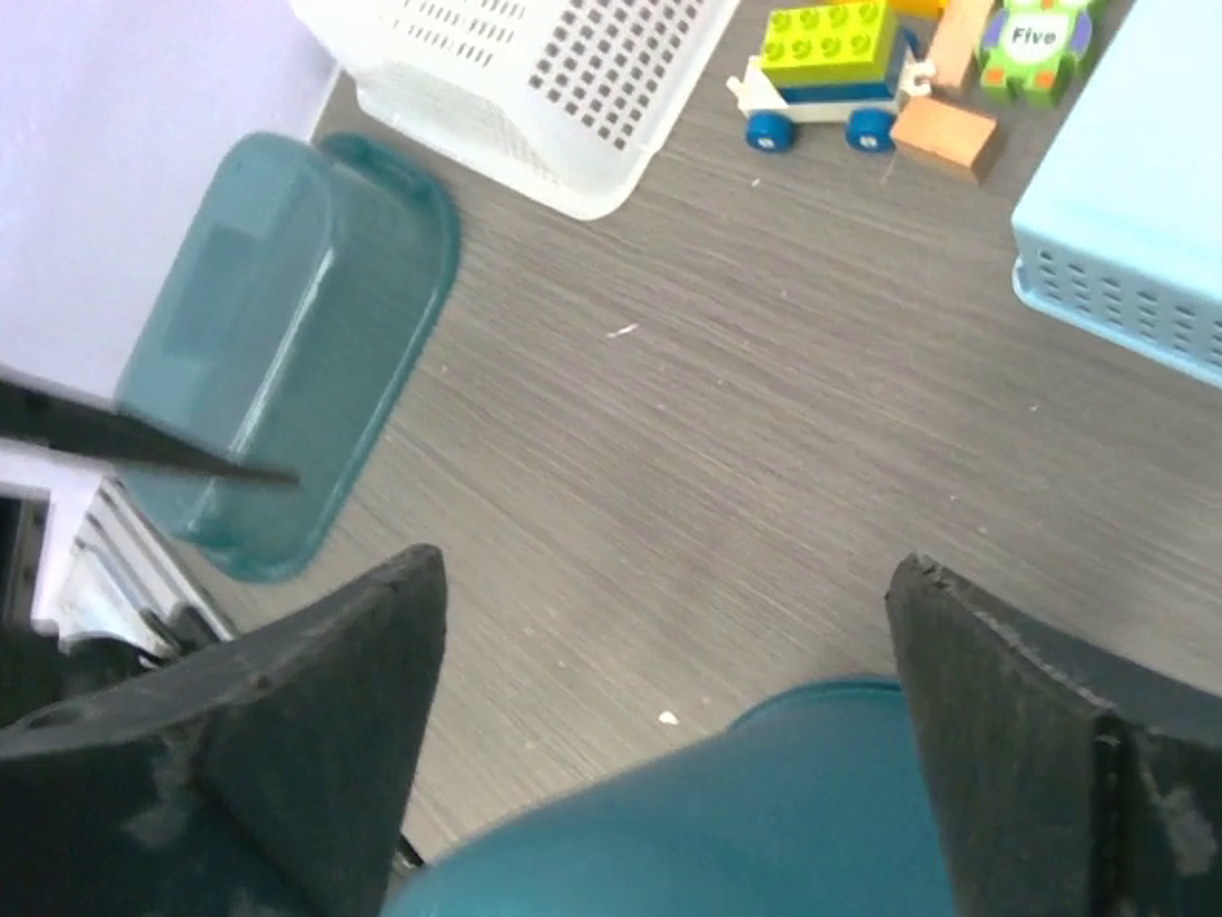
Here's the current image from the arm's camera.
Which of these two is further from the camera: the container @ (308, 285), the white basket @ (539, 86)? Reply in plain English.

Given the container @ (308, 285) and the white basket @ (539, 86), the farther one from the lens is the container.

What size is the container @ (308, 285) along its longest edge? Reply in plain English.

At its longest, the container @ (308, 285) measures roughly 34.5 cm.

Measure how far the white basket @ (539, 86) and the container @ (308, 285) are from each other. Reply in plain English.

The segment joining the white basket @ (539, 86) and the container @ (308, 285) has a length of 21.9 cm.

